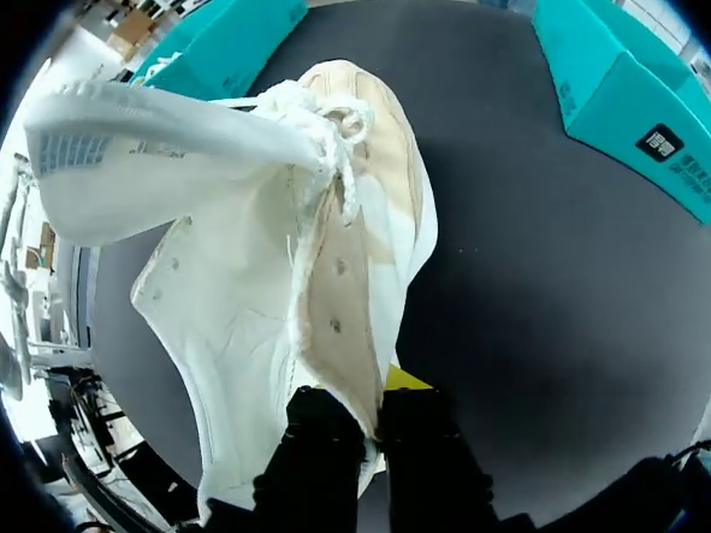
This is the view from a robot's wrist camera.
Can you tell if the spot at (x=574, y=309) is closer to the camera than the spot at (x=473, y=140)?
(A) No (B) Yes
(B)
From the camera, how far is the spot at (x=422, y=319)?
(A) 0.09 m (B) 0.20 m (C) 0.13 m
(B)
distance from camera to the spot at (x=383, y=66)?
(A) 0.24 m (B) 0.89 m (C) 0.46 m
(A)
What distance is there between the spot at (x=422, y=319) and the spot at (x=574, y=309)?
(A) 0.15 m (B) 0.04 m (C) 0.28 m (D) 0.08 m
(A)
